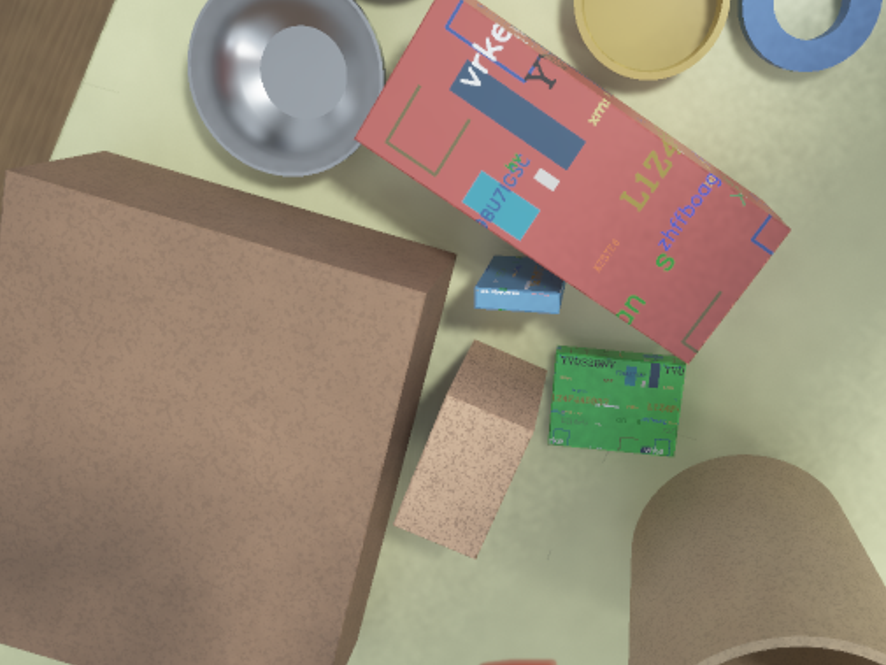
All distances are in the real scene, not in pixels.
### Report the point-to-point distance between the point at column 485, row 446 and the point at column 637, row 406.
around 10.2 centimeters

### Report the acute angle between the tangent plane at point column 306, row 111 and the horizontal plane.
around 3°

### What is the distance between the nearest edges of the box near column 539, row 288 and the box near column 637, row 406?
around 3.4 centimeters

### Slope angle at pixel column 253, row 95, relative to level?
around 28°

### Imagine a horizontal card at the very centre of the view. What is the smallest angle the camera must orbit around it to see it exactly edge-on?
around 72°

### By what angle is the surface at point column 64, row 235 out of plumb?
around 90°

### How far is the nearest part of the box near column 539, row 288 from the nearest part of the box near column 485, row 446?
around 3.5 centimeters

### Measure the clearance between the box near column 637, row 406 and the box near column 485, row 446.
around 0.4 centimeters

